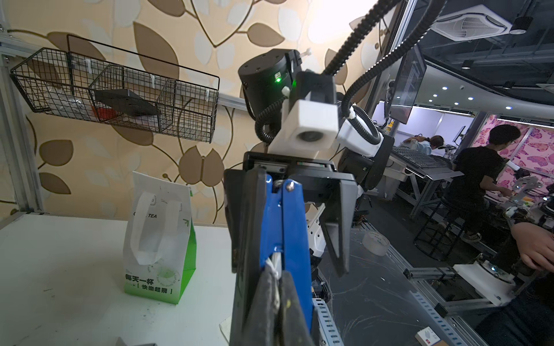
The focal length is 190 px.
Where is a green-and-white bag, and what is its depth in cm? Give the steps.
Pixel: (160, 238)
Edges: (154, 298), (168, 181)
Span in the image = √((168 − 154)² + (298 − 181)²) = 118 px
Actual span ≈ 25.3 cm
Distance from the camera = focal length × actual span / span in the image = 190 × 25.3 / 118 = 40.7 cm
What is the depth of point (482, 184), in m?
2.041
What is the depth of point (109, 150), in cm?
59.8
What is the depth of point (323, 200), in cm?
24.7
